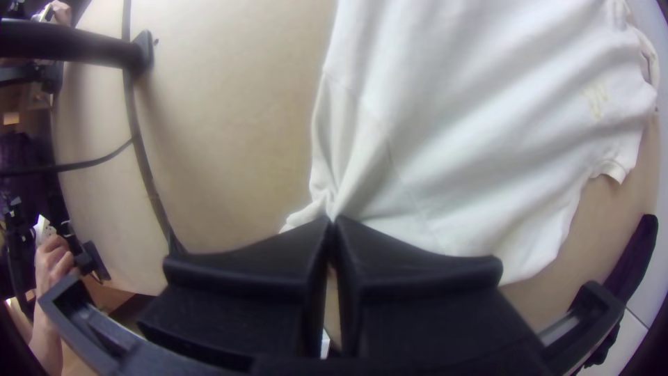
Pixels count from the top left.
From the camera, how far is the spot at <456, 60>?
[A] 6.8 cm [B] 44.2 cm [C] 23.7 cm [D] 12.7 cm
[D]
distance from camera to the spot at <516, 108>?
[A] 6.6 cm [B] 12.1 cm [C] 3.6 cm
[B]
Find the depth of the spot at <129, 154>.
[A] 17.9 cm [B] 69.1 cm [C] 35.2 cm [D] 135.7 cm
[A]
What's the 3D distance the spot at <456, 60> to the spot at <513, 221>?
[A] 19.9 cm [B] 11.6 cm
[B]
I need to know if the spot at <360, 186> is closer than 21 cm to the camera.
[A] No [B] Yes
[B]
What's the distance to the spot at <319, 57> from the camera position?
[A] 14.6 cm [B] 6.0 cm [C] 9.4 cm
[A]
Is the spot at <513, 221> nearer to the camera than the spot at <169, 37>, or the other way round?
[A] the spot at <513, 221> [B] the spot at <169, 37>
[A]
